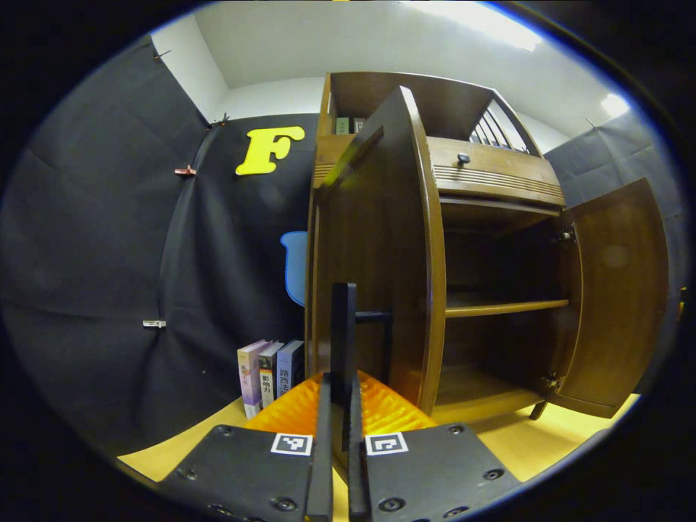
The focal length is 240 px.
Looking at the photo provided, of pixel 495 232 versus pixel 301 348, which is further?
pixel 495 232

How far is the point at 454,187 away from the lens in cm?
37.2

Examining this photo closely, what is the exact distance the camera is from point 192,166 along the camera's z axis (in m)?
0.835

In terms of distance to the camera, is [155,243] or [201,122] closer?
[155,243]

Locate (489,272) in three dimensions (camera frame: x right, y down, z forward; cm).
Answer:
(48.2, 4.2, 68.7)

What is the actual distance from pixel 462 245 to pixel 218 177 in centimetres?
103.2

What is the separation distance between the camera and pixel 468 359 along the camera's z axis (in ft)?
2.138

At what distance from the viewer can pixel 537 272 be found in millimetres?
458

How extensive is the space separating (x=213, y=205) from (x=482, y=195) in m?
0.940

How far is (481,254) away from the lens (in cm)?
69.8

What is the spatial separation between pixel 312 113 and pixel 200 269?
1041 millimetres

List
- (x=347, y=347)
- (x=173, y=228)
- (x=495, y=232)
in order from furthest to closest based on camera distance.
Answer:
1. (x=173, y=228)
2. (x=495, y=232)
3. (x=347, y=347)

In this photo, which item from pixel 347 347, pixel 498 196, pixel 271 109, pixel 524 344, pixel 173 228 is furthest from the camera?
pixel 271 109

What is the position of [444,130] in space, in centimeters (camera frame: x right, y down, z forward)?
(42.6, -64.3, 79.5)

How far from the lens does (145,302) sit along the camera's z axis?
575mm

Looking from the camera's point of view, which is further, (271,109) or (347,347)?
(271,109)

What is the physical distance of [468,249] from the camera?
70.4 cm

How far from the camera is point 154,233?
2.103 ft

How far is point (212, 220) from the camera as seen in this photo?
813 mm

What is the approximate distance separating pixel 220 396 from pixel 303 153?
4.052 ft

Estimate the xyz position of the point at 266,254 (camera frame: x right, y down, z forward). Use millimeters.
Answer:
(-301, -29, 820)

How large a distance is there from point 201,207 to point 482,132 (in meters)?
1.252

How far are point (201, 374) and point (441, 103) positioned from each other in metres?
1.531
